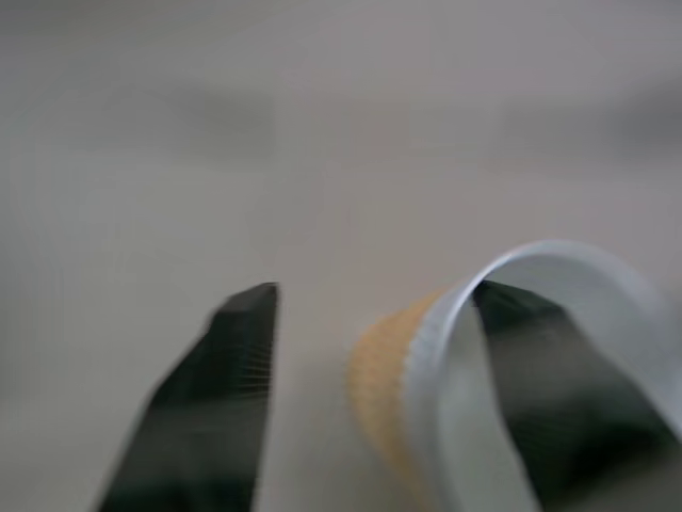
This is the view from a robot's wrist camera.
I need the actual distance from the spot at pixel (x=491, y=363) to the spot at pixel (x=236, y=144), not the on-screen one. 12.7 cm
Pick the farther one: the spot at pixel (x=286, y=118) or the spot at pixel (x=252, y=312). the spot at pixel (x=286, y=118)
How far from the spot at pixel (x=257, y=144) is the spot at pixel (x=210, y=323)? 11.1 cm
Figure out whether the spot at pixel (x=210, y=323) or the spot at pixel (x=236, y=144) is nearer the camera. the spot at pixel (x=210, y=323)
If I'm looking through this camera, how far away is the spot at pixel (x=491, y=363)? 8.7 cm
distance camera the spot at pixel (x=222, y=120) 16.8 cm
